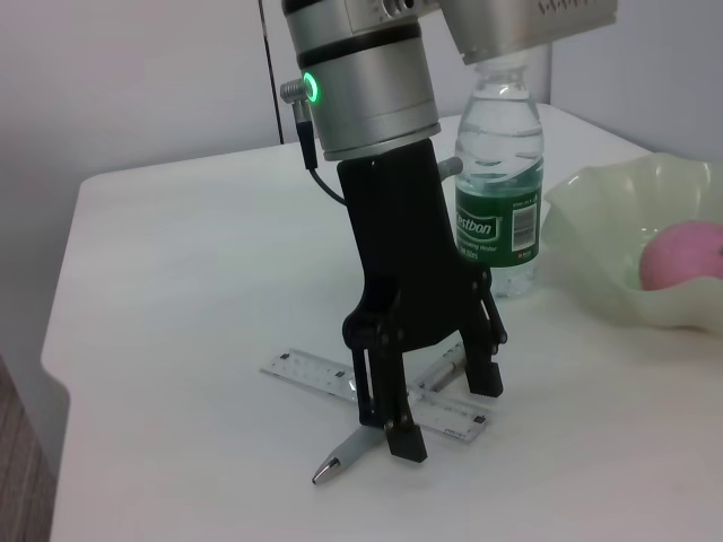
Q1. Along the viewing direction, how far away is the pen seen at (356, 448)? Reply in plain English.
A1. The camera sees the pen seen at (356, 448) at a depth of 36 centimetres.

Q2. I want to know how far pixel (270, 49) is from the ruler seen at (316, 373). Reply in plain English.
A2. The 3D distance between pixel (270, 49) and the ruler seen at (316, 373) comes to 53 centimetres.

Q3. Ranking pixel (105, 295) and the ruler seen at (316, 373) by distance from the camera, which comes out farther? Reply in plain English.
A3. When pixel (105, 295) and the ruler seen at (316, 373) are compared by camera distance, the farther is pixel (105, 295).

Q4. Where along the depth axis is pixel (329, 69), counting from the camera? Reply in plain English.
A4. In camera coordinates, pixel (329, 69) has a depth of 29 centimetres.

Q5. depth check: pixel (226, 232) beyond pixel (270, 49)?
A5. No.

